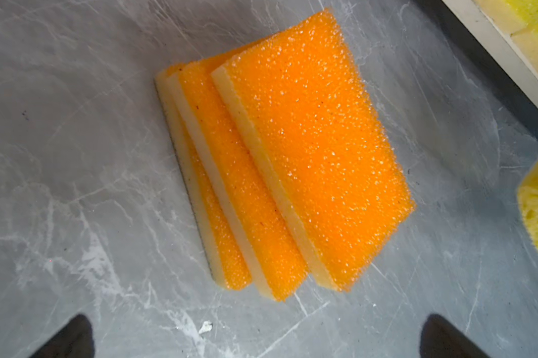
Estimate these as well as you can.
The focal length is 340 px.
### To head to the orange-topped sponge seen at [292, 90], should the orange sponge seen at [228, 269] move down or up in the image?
up

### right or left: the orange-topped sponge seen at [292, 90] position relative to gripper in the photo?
right

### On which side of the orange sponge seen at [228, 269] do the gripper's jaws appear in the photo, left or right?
right

